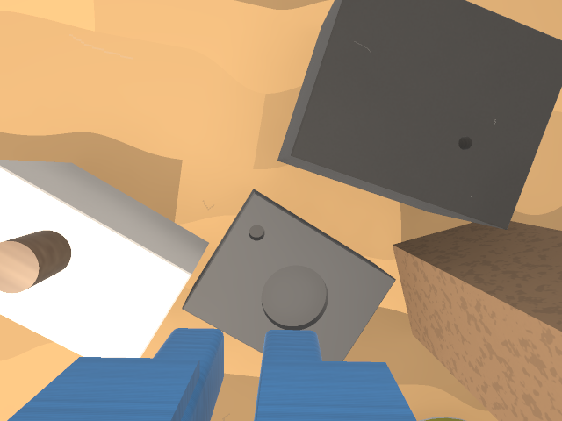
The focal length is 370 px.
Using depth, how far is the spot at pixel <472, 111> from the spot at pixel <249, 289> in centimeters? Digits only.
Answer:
10.2
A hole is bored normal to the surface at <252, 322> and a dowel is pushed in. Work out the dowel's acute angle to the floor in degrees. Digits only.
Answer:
90
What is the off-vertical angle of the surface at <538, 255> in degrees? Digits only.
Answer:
0
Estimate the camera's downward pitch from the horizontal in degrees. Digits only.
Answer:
82
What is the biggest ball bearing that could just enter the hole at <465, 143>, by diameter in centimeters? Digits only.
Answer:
0.5
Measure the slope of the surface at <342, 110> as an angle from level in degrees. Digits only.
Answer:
0
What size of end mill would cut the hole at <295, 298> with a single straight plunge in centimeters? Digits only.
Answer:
2.7
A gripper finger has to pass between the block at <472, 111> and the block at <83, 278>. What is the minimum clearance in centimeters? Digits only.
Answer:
5.0
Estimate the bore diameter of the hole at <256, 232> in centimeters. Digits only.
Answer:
0.6
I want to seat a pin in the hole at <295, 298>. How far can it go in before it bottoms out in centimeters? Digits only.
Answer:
0.4
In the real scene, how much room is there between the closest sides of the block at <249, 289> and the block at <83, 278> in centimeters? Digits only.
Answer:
0.4
